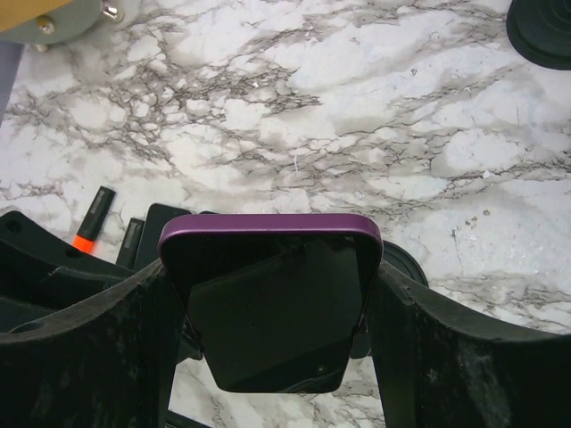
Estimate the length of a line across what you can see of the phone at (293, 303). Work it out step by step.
Actual size ≈ 6.8 cm
Endpoints: (185, 303), (366, 303)
Size in pixels = 366 - 185 = 181 px
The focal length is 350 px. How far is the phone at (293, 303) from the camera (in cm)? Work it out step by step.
Distance = focal length × actual size / size in pixels = 350 × 6.8 / 181 = 13.1 cm
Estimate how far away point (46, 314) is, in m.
0.153
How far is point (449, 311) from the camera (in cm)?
8.3
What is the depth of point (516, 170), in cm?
32.6
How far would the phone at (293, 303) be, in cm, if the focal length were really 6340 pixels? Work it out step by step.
Distance = focal length × actual size / size in pixels = 6340 × 6.8 / 181 = 238.2 cm
